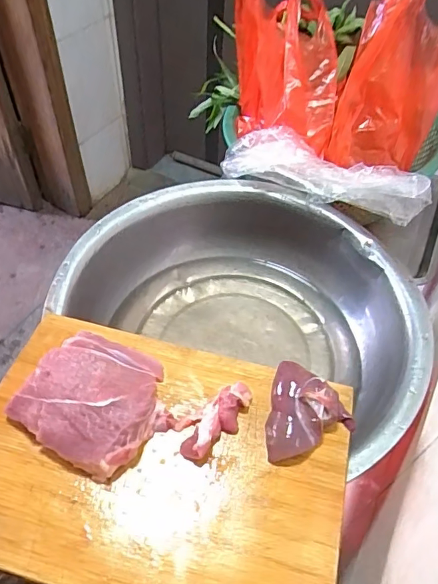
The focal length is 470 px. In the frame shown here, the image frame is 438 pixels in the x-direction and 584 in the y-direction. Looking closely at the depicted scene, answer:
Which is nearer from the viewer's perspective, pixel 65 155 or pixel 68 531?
pixel 68 531

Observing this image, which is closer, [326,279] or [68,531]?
[68,531]

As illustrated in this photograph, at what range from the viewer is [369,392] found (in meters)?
0.57

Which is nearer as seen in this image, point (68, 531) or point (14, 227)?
point (68, 531)

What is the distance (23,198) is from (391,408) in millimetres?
1516

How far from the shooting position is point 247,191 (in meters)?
0.69

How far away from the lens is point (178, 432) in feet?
1.38

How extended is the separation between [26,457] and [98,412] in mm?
81

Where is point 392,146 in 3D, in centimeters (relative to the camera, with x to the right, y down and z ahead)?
(28.2, -23.8, 76.1)

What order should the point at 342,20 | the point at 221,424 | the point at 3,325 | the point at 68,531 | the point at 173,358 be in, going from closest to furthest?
the point at 68,531 → the point at 221,424 → the point at 173,358 → the point at 342,20 → the point at 3,325

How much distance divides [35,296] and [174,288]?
31.65 inches

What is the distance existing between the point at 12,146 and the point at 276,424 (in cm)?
152.3

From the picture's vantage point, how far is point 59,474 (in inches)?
15.63

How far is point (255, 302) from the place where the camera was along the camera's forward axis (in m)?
0.68

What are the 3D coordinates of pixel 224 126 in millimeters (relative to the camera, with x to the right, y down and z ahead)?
(10, -287, 808)

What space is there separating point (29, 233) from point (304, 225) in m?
1.26

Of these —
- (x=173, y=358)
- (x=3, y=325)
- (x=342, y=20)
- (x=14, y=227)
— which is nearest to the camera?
(x=173, y=358)

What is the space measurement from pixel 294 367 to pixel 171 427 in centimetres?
13.1

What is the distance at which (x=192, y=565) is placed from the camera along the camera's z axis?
355 mm

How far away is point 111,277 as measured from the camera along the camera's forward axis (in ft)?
2.19

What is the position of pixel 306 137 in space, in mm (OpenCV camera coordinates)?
(136, -241, 727)

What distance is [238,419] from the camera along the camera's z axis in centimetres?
43.1

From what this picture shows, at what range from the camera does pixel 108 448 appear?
380 mm
